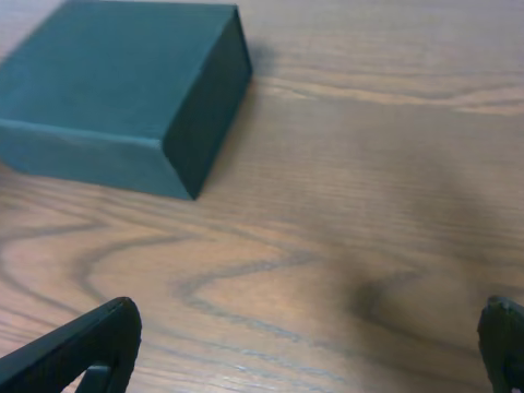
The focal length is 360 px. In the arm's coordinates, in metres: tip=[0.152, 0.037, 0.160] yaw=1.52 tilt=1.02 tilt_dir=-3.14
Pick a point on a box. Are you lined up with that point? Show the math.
Box: at (104, 107)
Spot straight below the gripper: (329, 389)
Gap right in the picture ≈ -0.172 m
Gap up in the picture ≈ 0.194 m
Picture right, in the arm's axes = (cos(yaw), sin(yaw)) = (cos(1.52), sin(1.52)) = (0.051, 0.999)
Picture up, in the arm's axes = (-sin(yaw), cos(yaw)) = (-0.999, 0.051)
Move = gap right * picture right + gap up * picture up = -0.172 * (0.051, 0.999) + 0.194 * (-0.999, 0.051) = (-0.203, -0.162) m
New position = tip + move = (0.152, 0.037) + (-0.203, -0.162) = (-0.051, -0.125) m
Length of the move = sqrt((-0.203)^2 + (-0.162)^2) = 0.260 m
Lined up (within 0.02 m)? 0.260 >= 0.02, so no
